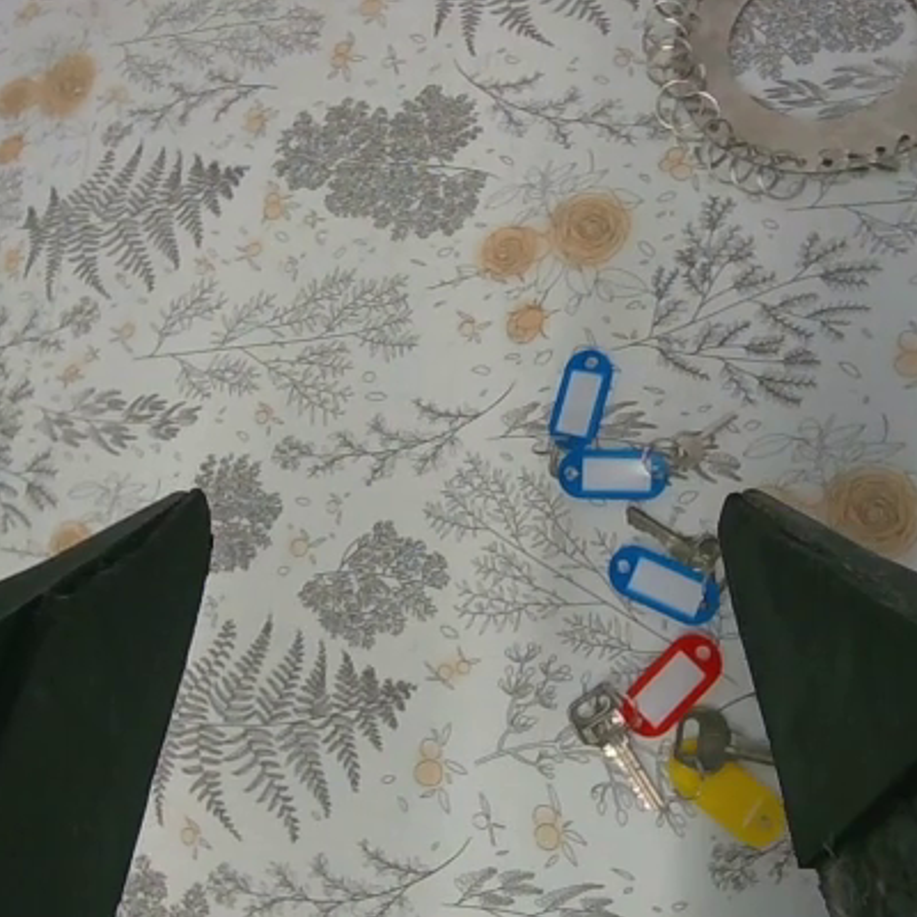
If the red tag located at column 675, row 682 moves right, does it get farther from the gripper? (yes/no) yes
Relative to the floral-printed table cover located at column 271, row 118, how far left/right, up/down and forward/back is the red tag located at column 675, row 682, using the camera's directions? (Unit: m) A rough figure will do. right by 0.20, down by 0.28, back by 0.15
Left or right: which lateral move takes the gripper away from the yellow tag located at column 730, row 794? left
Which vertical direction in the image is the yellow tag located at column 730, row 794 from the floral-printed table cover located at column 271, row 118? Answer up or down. down
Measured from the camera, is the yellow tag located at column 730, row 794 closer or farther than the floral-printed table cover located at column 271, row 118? closer
